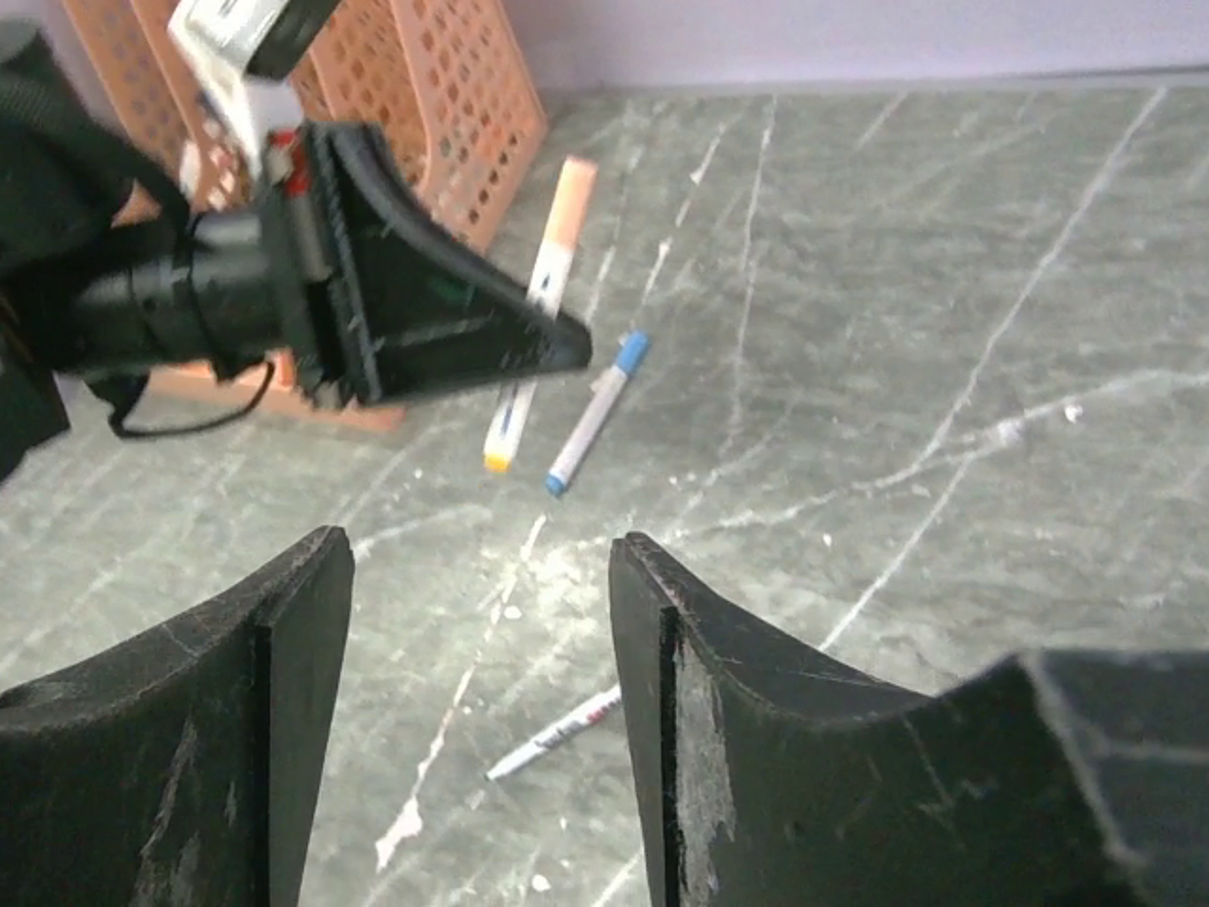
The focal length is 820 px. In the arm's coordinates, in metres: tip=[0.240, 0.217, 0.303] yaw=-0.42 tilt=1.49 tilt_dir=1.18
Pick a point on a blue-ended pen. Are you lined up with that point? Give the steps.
Blue-ended pen: pixel (611, 386)
Going straight down, the gripper lands at: (726, 838)
Offset right in the image ≈ -0.033 m
Offset up in the image ≈ 0.268 m
Image right, in the arm's axes = (cos(yaw), sin(yaw)) = (cos(-0.42), sin(-0.42)) = (0.913, -0.408)
Image up, in the arm's axes = (-sin(yaw), cos(yaw)) = (0.408, 0.913)
Move = offset right × image right + offset up × image up = -0.033 × (0.913, -0.408) + 0.268 × (0.408, 0.913) = (0.079, 0.258) m
New position = tip + move = (0.240, 0.217) + (0.079, 0.258) = (0.319, 0.475) m
Distance to move = √(0.079² + 0.258²) = 0.270 m
Lined up (within 0.02 m)? 0.270 ≥ 0.02, so no
